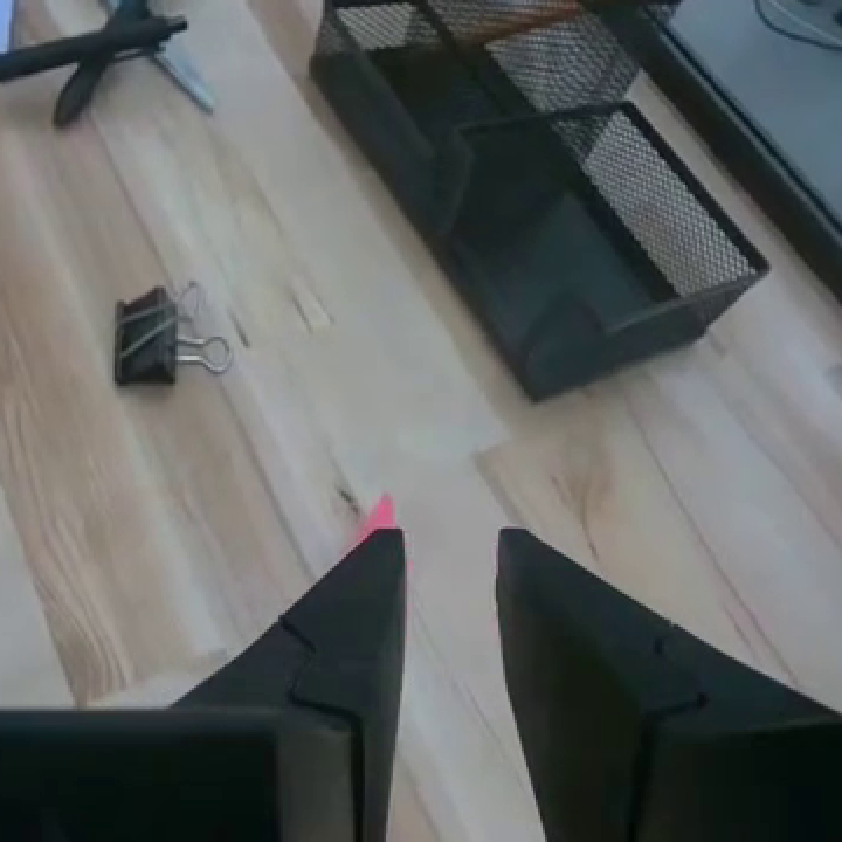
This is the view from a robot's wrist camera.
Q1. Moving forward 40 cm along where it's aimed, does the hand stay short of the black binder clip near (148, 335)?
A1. no

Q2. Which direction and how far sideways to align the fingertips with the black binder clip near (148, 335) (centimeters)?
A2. It's 9 cm to the left.

